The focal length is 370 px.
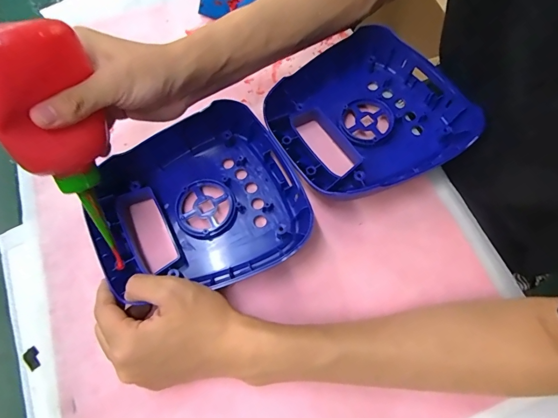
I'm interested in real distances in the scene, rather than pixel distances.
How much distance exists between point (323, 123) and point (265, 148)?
2.69 inches

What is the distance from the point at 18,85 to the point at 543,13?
12.39 inches

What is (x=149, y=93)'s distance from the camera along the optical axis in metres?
0.270

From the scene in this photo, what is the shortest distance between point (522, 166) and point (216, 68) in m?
0.260

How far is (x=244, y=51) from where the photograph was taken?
1.033 ft

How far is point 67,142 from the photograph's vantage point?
0.247 metres

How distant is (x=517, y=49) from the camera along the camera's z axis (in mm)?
247

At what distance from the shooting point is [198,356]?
0.254m

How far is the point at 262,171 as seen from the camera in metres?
0.359

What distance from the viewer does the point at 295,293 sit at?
1.031ft

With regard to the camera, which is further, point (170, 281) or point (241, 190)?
point (241, 190)

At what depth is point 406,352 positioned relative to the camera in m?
0.245

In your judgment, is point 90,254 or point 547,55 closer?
point 547,55

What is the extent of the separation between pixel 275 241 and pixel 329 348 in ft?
0.369

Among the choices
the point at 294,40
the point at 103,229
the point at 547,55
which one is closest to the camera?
the point at 547,55

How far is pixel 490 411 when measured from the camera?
0.910ft

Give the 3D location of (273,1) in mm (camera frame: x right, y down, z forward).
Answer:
(-5, -181, 319)

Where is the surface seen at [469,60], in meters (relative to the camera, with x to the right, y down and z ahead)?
(0.160, -0.125, 0.308)

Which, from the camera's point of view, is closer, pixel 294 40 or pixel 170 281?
pixel 170 281

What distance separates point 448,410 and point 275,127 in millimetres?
278

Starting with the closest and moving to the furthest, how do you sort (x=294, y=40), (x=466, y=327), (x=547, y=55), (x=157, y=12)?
(x=547, y=55)
(x=466, y=327)
(x=294, y=40)
(x=157, y=12)

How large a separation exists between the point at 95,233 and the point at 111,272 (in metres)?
0.037

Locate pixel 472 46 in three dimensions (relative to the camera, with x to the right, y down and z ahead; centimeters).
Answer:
(15.5, -13.0, 29.4)
